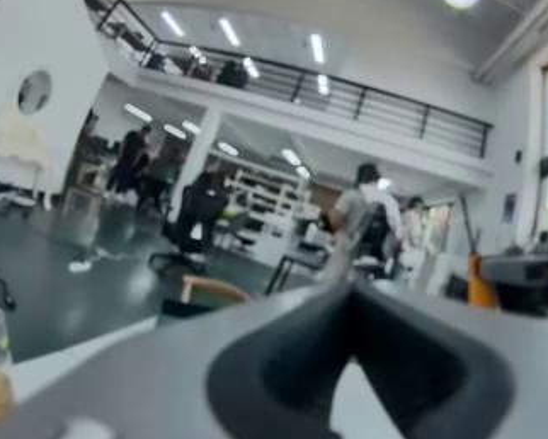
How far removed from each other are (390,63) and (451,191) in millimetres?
3161

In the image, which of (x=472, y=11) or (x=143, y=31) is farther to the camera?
(x=143, y=31)

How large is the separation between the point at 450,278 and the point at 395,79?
12.041 feet

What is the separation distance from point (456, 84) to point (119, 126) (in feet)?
27.283

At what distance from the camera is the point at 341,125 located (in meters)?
3.845

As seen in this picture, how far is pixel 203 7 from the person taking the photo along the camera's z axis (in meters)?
4.895

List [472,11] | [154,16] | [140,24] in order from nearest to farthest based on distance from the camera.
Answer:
[472,11] < [140,24] < [154,16]

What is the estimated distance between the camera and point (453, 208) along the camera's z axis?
4579mm

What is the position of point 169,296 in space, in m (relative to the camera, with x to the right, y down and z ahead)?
(-0.944, 0.706, 2.388)

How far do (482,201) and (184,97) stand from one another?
5.842 m

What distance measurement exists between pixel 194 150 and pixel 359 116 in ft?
9.971

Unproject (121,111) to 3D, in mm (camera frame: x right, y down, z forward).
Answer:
(-4287, -2663, 6454)

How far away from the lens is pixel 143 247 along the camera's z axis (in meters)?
3.292

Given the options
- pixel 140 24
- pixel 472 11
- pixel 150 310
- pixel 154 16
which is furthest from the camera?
pixel 154 16

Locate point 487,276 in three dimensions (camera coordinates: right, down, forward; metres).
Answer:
(0.227, 0.077, 0.225)

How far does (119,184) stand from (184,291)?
464.1 cm

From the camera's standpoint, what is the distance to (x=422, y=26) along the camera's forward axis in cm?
351.7

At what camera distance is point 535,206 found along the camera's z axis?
231.8 cm

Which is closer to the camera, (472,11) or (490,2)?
(490,2)

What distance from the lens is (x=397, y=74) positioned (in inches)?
150.70

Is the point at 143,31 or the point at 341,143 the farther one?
the point at 143,31

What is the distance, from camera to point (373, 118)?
13.170 ft

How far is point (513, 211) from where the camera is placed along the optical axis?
8.354 ft
